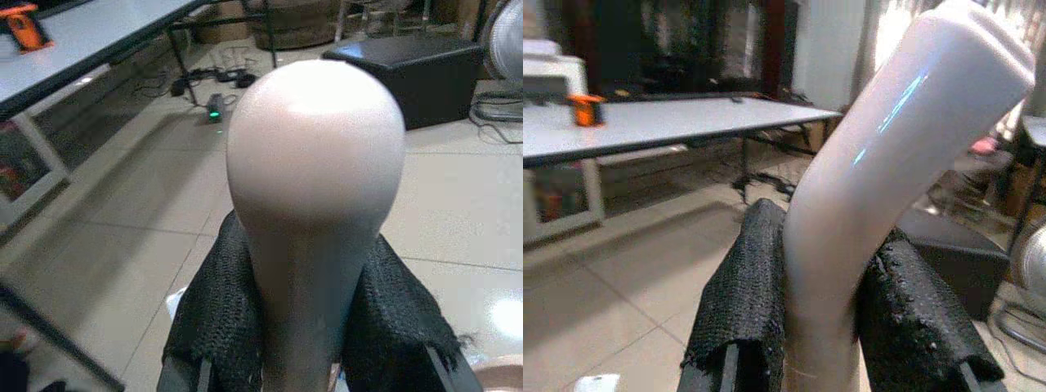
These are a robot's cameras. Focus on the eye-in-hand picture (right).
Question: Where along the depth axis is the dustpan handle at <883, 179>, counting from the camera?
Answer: It's 65 millimeters away.

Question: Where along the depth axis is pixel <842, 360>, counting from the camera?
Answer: It's 82 millimeters away.

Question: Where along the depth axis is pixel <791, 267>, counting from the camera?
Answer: It's 75 millimeters away.

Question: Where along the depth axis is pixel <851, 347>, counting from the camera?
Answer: It's 81 millimeters away.

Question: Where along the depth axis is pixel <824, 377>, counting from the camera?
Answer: It's 82 millimeters away.

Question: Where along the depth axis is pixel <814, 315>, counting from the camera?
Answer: It's 73 millimeters away.

